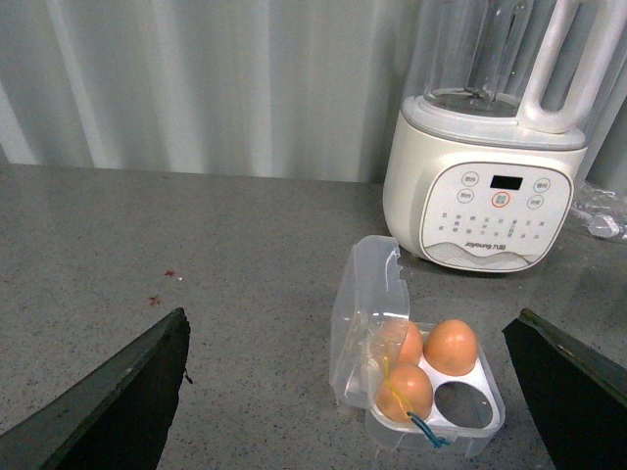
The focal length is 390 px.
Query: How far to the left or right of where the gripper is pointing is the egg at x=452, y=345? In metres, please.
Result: Right by 0.105m
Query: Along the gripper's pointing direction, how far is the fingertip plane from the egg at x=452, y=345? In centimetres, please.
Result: 15.4cm
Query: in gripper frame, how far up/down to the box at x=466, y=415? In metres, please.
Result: Down by 0.186m
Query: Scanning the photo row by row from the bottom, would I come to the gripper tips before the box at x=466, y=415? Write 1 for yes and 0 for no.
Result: 0
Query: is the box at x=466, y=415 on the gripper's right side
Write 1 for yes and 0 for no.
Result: 1
